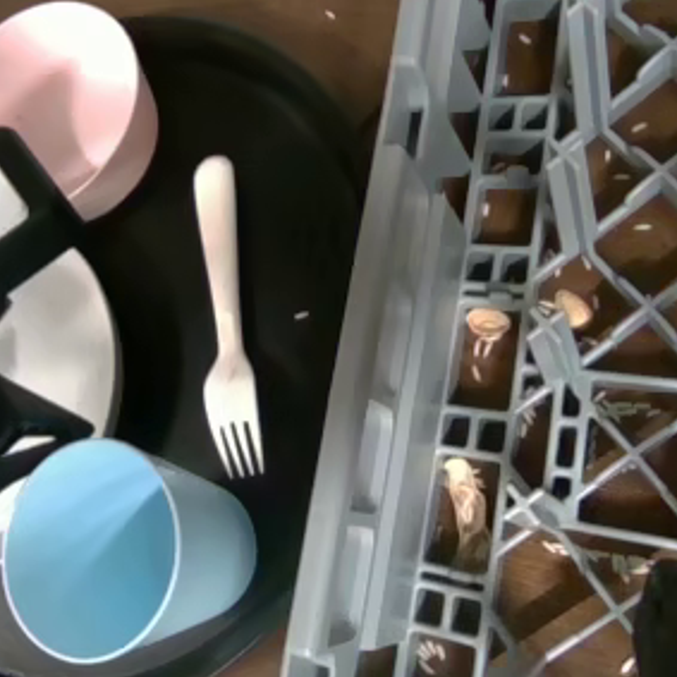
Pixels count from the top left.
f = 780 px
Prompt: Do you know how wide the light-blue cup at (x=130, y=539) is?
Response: 9.1 cm.

